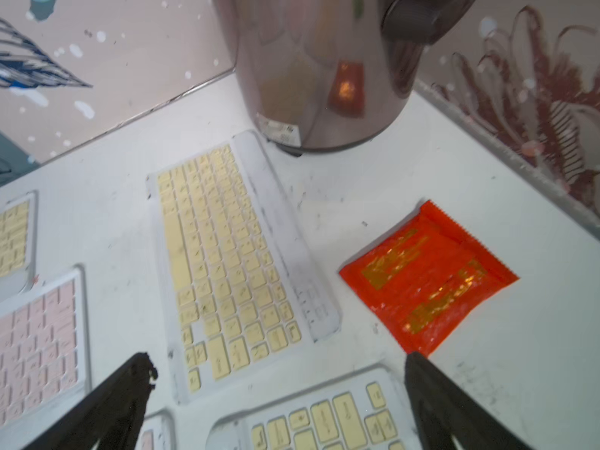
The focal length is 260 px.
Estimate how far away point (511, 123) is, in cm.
29.5
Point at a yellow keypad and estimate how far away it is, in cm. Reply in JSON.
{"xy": [226, 276], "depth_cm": 25.1}
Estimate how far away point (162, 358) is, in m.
0.23
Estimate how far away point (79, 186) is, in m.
0.35
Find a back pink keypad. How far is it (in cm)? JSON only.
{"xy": [6, 369], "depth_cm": 24.9}
